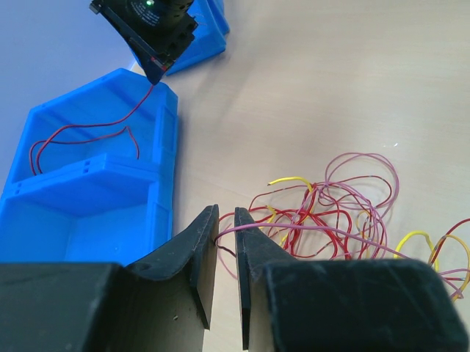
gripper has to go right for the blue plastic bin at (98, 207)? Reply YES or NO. NO
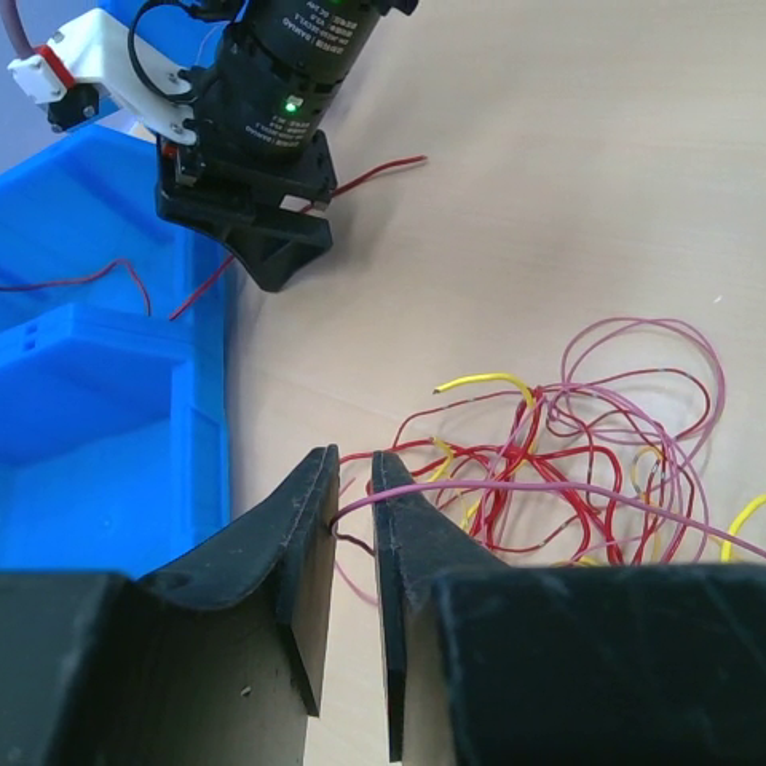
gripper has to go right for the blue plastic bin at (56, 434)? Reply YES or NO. NO
